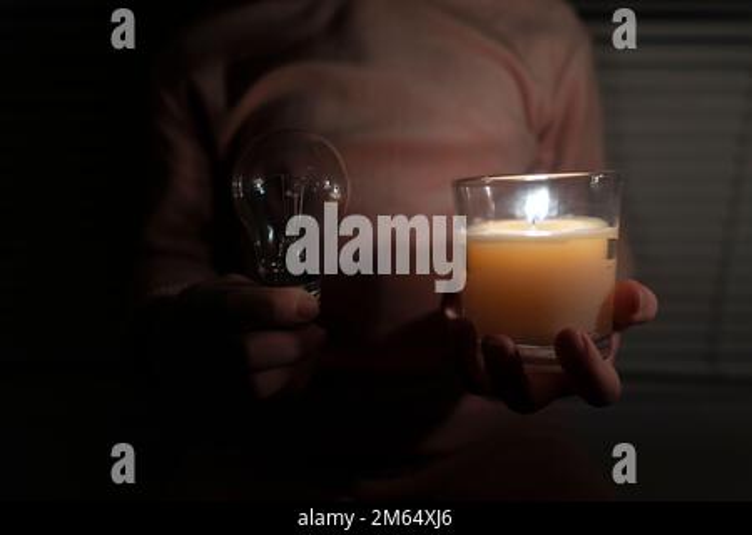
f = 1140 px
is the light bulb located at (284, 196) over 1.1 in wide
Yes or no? yes
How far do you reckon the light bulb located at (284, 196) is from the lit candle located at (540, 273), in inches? 5.5 in
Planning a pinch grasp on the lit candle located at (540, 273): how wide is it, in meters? 0.081 m
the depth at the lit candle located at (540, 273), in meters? 0.534 m
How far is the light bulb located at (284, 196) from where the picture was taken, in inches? 23.0 in
